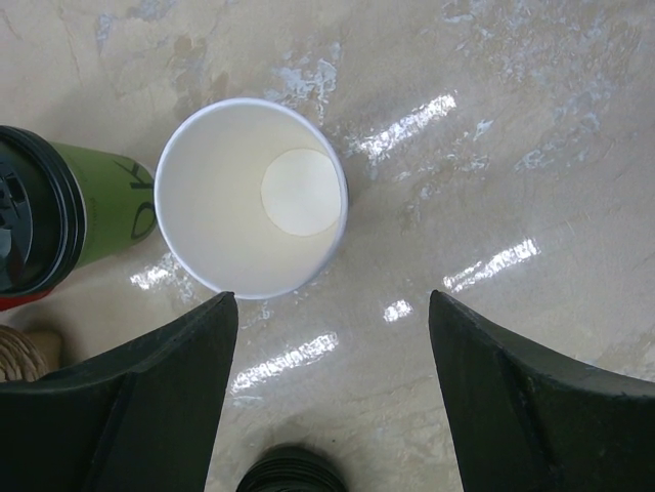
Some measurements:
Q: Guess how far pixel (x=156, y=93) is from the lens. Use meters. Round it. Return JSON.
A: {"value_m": 0.29}
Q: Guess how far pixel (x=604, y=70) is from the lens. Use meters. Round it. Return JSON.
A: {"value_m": 0.24}
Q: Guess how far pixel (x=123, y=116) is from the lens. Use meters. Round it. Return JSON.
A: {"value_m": 0.30}
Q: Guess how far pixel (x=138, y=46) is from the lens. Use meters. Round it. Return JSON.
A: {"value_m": 0.28}
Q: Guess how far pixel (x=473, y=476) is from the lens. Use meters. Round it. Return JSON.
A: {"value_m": 0.10}
